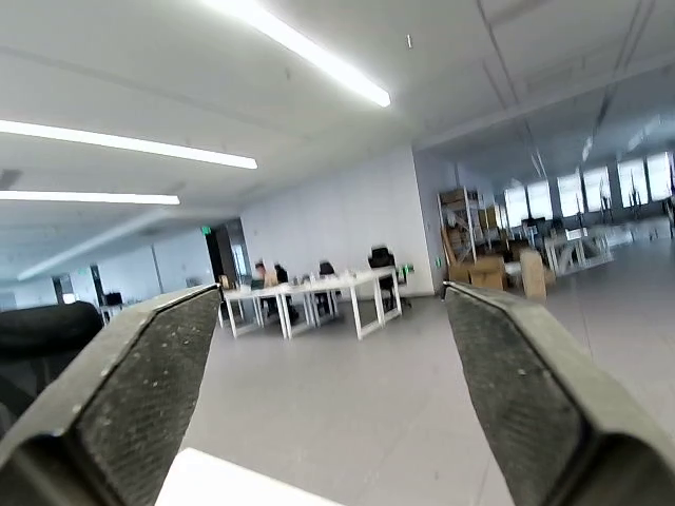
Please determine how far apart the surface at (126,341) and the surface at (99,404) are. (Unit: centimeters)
About 1.2 centimeters.
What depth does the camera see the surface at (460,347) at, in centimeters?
About 8.8 centimeters.
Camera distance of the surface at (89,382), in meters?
About 0.055 meters.
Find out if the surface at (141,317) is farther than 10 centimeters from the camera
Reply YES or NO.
NO.
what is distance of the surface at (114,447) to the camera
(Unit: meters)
About 0.056 meters.
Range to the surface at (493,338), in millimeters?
About 71 millimeters.
